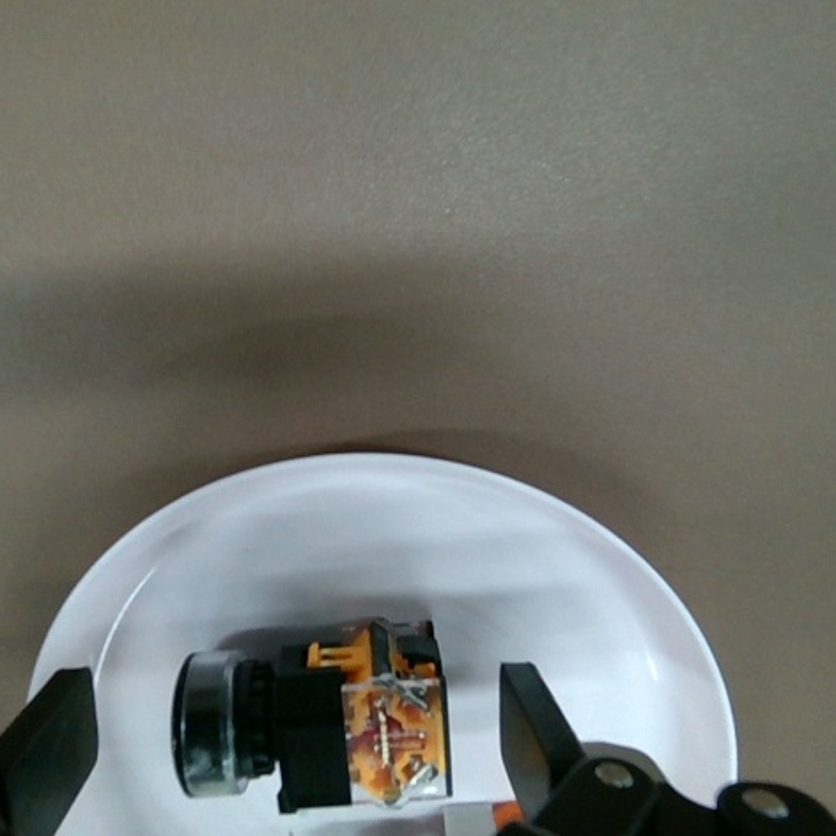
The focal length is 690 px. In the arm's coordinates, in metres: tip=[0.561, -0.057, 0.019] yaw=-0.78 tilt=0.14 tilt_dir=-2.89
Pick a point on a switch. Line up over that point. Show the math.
Switch: at (325, 723)
Spot straight below the gripper: (297, 674)
Error right in the picture ≈ 0.008 m
Error up in the picture ≈ -0.009 m
Picture right, in the arm's axes = (cos(yaw), sin(yaw)) = (cos(-0.78), sin(-0.78)) = (0.711, -0.703)
Picture up, in the arm's axes = (-sin(yaw), cos(yaw)) = (0.703, 0.711)
Move = error right × picture right + error up × picture up = 0.008 × (0.711, -0.703) + (-0.009) × (0.703, 0.711) = (-0.001, -0.012) m
New position = tip + move = (0.561, -0.057) + (-0.001, -0.012) = (0.560, -0.069) m
Distance to move = √((-0.001)² + (-0.012)²) = 0.012 m
Lined up to begin with (within 0.02 m)? 0.012 < 0.02, so yes
